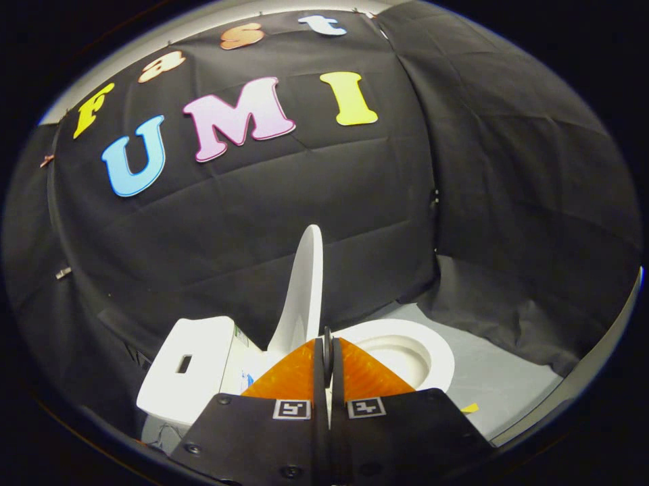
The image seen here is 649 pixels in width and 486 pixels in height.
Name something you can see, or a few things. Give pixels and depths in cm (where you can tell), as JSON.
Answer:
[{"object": "grey floor", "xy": [495, 378]}, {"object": "tank", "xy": [191, 364], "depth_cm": 31.3}]

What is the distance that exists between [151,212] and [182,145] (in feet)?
0.950

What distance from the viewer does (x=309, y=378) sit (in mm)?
89

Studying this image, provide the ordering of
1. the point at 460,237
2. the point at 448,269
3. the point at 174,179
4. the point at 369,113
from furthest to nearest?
the point at 448,269, the point at 460,237, the point at 369,113, the point at 174,179

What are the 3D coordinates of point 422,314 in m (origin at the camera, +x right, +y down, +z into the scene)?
(0.539, 0.447, 1.068)

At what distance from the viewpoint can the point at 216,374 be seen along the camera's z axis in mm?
296

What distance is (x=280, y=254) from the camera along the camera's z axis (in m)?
0.756

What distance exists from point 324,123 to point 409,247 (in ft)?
2.144

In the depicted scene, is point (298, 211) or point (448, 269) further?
point (448, 269)

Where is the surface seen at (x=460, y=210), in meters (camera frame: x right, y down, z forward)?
(0.581, -0.168, 0.819)

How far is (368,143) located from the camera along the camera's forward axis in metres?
0.716

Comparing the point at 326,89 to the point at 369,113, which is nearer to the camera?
the point at 326,89

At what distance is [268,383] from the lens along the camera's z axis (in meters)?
0.082

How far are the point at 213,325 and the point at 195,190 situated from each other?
1.604 ft

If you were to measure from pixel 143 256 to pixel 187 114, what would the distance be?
0.613m

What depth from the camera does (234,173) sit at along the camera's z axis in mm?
644

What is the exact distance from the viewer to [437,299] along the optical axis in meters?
1.054

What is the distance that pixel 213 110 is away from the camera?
55.8cm
